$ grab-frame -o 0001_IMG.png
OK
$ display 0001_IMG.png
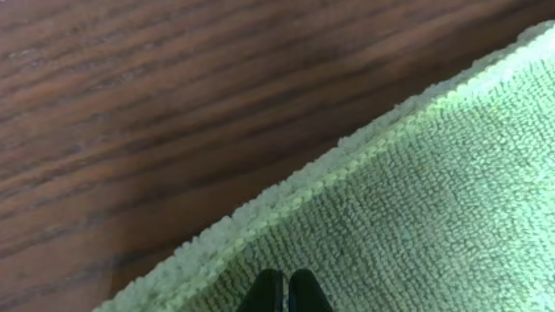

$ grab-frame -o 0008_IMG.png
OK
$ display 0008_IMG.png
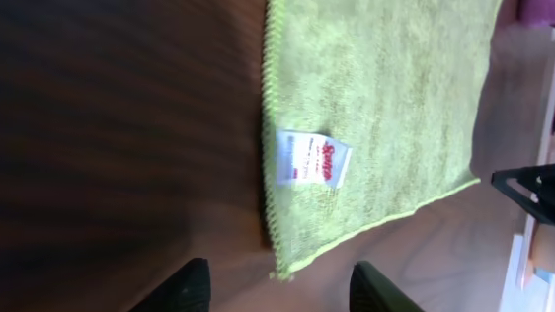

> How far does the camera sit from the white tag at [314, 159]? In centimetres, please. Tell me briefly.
14 centimeters.
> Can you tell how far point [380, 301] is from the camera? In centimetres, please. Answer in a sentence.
It's about 7 centimeters away.
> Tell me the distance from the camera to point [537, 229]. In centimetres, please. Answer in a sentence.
The camera is 101 centimeters from point [537, 229].
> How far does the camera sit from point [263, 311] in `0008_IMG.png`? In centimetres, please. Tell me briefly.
Around 14 centimeters.
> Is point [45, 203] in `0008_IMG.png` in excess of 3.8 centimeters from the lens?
yes
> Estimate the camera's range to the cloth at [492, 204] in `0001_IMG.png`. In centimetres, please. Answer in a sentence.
The cloth at [492, 204] in `0001_IMG.png` sits about 10 centimeters away.
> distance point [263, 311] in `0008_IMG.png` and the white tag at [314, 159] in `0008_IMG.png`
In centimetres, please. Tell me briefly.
About 7 centimeters apart.
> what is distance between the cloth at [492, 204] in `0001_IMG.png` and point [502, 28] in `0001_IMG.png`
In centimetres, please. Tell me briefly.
About 5 centimeters apart.
